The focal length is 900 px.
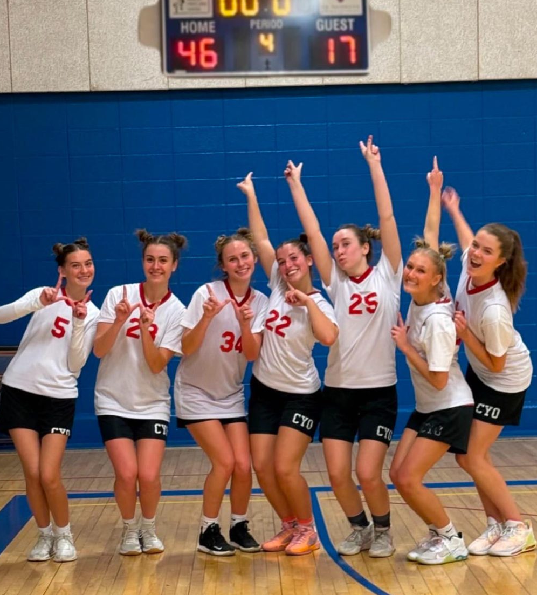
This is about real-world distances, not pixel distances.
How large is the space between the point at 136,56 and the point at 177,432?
3.28 meters

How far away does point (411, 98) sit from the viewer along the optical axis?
7.84 meters

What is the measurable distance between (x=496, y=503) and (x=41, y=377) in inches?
95.7

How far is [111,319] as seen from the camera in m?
4.74

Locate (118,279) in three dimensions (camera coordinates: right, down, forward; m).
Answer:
(-1.31, -0.16, 7.89)

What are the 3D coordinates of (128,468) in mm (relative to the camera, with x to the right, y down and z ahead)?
(-720, 877, 4626)

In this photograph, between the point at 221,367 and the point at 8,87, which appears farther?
the point at 8,87

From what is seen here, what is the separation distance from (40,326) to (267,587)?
179 centimetres

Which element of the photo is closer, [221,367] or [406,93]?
[221,367]

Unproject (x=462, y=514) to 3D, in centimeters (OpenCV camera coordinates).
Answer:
(116, 129, 535)

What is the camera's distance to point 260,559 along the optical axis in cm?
464

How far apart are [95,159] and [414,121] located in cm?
280

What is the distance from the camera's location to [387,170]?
7.88m

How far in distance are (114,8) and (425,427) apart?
4.94m

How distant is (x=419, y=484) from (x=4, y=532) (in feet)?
8.14

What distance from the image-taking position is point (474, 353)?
14.9 feet

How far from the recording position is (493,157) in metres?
7.88

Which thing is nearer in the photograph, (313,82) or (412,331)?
(412,331)

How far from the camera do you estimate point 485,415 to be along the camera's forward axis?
4.58m

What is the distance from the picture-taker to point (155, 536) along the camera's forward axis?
480 cm

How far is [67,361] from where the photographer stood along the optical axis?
4.75m
